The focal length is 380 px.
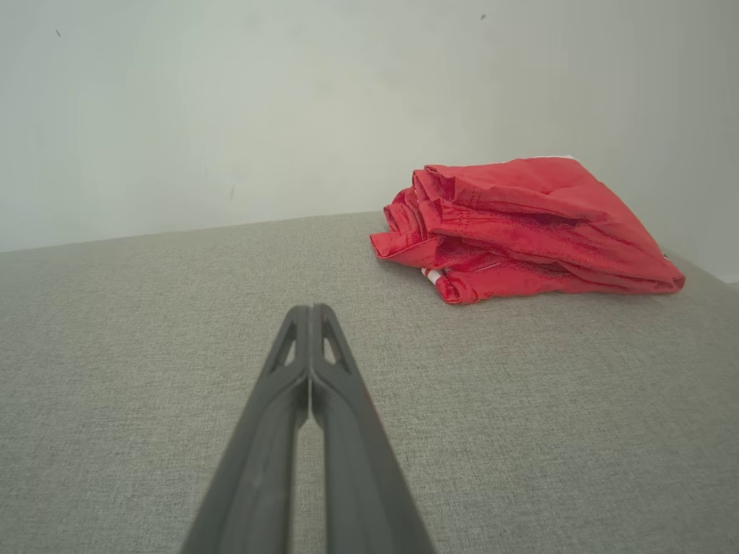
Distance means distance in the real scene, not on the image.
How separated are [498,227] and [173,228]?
21.29 inches

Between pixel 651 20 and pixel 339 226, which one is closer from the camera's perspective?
pixel 339 226

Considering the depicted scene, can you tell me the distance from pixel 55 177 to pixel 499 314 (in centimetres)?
68.0

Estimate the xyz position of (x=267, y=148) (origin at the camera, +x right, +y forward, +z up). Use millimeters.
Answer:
(-159, 585, 200)

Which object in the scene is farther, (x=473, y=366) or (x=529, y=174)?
(x=529, y=174)

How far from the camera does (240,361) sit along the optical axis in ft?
0.778

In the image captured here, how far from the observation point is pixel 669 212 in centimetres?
73.2

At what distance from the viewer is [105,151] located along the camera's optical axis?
0.550m

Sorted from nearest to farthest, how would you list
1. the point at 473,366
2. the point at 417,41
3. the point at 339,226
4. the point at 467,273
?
the point at 473,366, the point at 467,273, the point at 339,226, the point at 417,41

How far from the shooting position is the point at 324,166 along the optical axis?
0.608 m

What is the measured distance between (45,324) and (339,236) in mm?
277

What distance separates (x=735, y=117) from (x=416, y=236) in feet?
2.267

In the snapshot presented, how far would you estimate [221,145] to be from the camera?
0.573 metres

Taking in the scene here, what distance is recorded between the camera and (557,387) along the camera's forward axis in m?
0.227

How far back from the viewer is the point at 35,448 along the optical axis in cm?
18.0

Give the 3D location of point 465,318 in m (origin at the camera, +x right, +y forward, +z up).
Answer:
(0.067, 0.276, -0.030)

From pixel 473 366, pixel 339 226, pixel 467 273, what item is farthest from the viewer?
pixel 339 226

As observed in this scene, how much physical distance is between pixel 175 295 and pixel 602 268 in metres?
0.327

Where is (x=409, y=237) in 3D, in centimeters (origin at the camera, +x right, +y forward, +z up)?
(3.1, 31.8, 3.2)

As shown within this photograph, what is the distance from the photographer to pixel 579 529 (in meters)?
0.160

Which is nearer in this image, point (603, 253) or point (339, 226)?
point (603, 253)

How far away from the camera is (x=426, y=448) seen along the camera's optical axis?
190 millimetres

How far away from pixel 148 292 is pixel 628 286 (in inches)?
14.88
